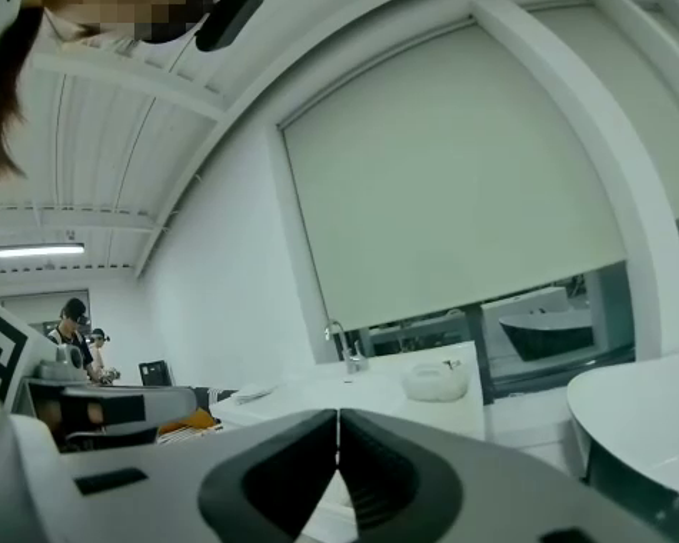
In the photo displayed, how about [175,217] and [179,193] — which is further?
[175,217]

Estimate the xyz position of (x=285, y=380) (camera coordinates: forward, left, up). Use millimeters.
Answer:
(1045, 296, -583)

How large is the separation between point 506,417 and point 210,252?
222.5cm

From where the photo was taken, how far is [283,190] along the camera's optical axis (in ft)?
4.37

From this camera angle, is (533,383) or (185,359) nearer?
(533,383)

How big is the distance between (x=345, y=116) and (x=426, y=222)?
2.847 feet

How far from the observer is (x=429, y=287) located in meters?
0.96

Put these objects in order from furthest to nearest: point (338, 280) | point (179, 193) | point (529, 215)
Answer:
point (179, 193) → point (338, 280) → point (529, 215)

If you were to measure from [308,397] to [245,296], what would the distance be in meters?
0.86

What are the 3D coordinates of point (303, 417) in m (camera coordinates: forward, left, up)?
(0.088, 0.017, -0.070)

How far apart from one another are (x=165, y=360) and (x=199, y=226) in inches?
93.40

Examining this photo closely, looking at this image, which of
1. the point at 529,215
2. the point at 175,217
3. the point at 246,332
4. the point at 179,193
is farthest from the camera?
the point at 175,217

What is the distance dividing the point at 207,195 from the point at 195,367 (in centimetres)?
178.3

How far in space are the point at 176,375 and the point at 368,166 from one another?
10.942ft

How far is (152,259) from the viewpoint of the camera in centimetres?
281.2

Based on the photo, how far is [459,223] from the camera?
0.90 m

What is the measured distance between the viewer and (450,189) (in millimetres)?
922

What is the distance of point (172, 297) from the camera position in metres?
2.24

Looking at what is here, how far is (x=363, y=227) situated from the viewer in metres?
1.15

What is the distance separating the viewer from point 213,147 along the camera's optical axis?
70.17 inches

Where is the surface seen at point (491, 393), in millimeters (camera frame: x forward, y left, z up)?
(832, -761, -588)

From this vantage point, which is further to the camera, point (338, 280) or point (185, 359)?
point (185, 359)

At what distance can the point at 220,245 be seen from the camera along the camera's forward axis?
1.59 metres
